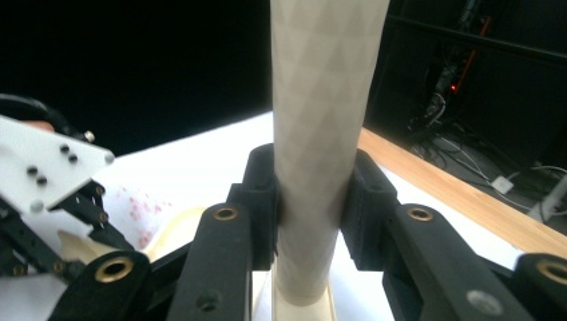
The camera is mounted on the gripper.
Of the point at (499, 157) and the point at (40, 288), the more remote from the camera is the point at (499, 157).
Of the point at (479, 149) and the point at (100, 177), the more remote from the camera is the point at (479, 149).
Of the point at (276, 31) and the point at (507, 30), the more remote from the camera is the point at (507, 30).
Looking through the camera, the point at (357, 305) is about 25 cm away.
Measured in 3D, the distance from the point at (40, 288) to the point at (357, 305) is 27 cm.
